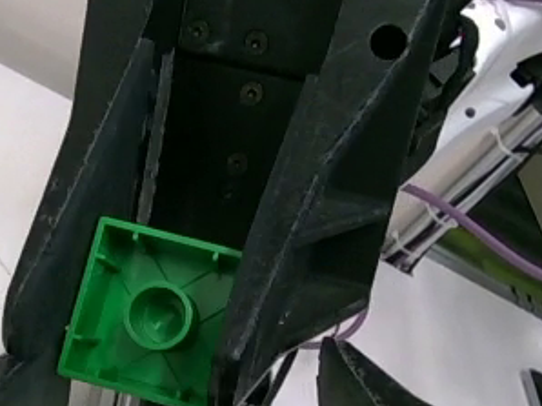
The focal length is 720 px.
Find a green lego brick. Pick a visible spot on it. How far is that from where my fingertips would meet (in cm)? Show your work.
Where the fingertips would meet: at (189, 352), depth ≈ 14.9 cm
Green lego brick: at (142, 337), depth ≈ 13.6 cm
Forward = object depth − fingertip depth = 13.6 − 14.9 = -1.3 cm
Right of the fingertips ≈ -0.8 cm
Down from the fingertips ≈ -0.4 cm
Total distance = √(forward² + right² + down²) = √((-1.3)² + (-0.8)² + (-0.4)²) = 1.6 cm
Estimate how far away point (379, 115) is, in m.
0.16
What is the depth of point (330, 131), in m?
0.13
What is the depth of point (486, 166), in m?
0.74
